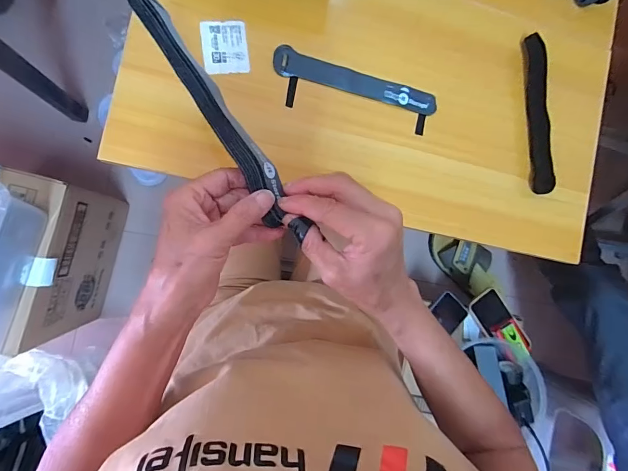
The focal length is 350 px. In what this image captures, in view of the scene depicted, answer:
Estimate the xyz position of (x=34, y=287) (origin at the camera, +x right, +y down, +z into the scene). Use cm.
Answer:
(-44.1, 8.2, 56.0)

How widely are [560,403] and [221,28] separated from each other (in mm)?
1090

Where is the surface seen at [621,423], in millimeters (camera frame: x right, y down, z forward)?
(576, 352, 664)

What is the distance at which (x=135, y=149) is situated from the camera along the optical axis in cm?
40.1

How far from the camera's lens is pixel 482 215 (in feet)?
1.500

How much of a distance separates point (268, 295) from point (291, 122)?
0.678 feet

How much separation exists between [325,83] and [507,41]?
0.247 metres

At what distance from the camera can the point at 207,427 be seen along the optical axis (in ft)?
0.708

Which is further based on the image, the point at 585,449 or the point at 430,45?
the point at 585,449

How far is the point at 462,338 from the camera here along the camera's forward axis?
31.25 inches

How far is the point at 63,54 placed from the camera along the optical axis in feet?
2.869

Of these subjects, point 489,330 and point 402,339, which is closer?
point 402,339

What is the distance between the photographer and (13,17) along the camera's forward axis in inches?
33.63

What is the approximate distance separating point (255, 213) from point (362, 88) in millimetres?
247

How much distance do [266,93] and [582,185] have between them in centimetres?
42.1

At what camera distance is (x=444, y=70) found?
439 millimetres

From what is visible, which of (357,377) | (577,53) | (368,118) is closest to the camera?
(357,377)

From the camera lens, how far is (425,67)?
0.434 metres

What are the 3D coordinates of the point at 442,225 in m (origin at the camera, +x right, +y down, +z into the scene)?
(0.166, -0.013, 0.457)

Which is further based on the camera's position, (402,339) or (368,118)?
(368,118)

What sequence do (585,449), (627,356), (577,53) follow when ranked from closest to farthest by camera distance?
(577,53), (627,356), (585,449)

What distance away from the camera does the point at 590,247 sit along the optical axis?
850 mm

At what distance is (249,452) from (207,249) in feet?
0.409
